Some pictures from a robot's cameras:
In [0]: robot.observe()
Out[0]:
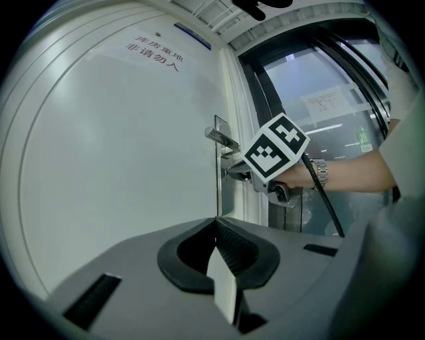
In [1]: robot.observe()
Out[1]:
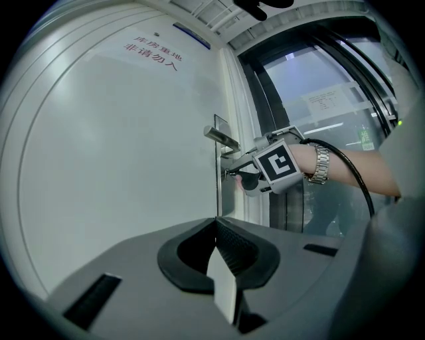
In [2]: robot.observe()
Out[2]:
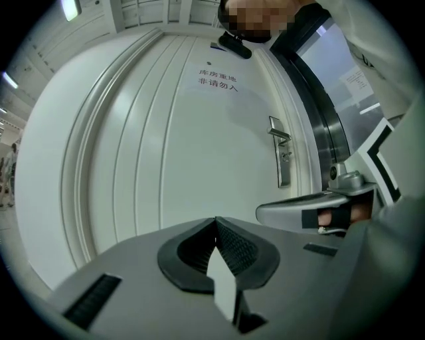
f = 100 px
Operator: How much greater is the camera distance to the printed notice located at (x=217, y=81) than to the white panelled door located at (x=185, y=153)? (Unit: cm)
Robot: 8 cm
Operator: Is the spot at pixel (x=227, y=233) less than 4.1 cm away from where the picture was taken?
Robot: no
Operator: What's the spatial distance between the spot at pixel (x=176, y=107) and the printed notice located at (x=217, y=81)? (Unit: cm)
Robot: 25 cm
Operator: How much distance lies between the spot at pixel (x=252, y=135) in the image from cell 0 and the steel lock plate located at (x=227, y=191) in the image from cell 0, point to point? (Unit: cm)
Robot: 27 cm
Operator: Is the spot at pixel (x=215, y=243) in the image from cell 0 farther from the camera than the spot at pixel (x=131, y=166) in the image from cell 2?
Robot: no
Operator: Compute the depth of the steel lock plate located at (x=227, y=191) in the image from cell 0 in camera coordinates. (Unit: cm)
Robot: 30 cm
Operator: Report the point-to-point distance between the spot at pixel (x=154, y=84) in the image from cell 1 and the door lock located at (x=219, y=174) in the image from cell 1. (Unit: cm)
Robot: 29 cm
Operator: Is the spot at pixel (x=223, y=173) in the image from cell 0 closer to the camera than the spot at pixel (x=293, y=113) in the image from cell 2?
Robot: yes
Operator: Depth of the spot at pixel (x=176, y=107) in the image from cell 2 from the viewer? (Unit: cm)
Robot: 31 cm
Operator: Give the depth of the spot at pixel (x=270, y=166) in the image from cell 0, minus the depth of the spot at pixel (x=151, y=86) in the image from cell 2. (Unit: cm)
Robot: -16 cm
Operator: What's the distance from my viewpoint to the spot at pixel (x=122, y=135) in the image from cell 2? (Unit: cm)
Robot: 26 cm
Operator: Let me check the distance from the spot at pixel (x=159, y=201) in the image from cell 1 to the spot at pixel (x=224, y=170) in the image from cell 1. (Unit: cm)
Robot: 19 cm
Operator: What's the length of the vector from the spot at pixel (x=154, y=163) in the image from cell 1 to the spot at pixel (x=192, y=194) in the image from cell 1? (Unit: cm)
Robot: 10 cm
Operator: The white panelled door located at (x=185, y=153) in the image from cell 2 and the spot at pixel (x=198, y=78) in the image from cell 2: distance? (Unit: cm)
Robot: 36 cm
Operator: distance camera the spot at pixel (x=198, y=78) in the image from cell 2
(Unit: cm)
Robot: 35 cm
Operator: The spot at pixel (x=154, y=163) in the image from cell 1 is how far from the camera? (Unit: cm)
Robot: 17 cm
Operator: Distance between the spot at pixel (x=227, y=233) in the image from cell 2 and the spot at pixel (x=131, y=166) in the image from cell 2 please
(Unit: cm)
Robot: 32 cm
